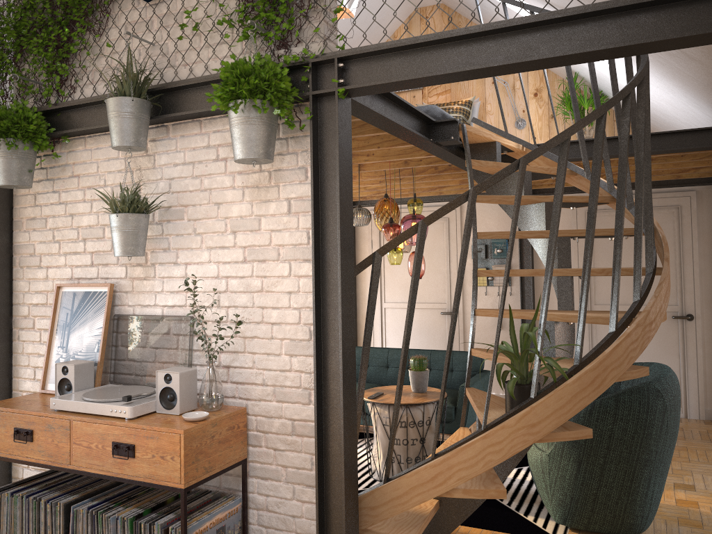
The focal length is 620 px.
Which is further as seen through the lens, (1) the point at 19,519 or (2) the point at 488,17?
(2) the point at 488,17

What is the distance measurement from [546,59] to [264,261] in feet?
4.87

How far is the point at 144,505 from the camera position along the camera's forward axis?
273 cm

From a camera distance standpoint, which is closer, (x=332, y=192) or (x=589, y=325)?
(x=332, y=192)

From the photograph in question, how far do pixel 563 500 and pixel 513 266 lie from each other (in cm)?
366

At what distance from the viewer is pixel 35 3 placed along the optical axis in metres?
3.49

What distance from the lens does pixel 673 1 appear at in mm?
2114

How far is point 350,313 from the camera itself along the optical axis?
2654mm

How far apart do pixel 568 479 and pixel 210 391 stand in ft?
7.21

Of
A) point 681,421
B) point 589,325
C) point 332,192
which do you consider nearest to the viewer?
point 332,192

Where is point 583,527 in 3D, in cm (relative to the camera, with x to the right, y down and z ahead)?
(133, 168, 361)

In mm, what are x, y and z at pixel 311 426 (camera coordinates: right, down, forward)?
(-199, 823, 2729)

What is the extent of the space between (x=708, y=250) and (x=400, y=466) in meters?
3.98

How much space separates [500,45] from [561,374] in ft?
4.81

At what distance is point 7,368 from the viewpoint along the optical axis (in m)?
3.58

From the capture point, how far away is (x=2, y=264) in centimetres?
357

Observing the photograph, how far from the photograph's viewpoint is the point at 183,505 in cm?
245

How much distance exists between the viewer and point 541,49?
231 cm

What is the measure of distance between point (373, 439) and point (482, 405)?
9.12ft

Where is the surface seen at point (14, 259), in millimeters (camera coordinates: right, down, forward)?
(-2002, 107, 3609)

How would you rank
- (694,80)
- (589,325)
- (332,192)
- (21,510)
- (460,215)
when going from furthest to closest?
(460,215) > (589,325) > (694,80) > (21,510) > (332,192)

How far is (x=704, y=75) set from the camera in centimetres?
370

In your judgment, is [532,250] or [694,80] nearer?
[694,80]
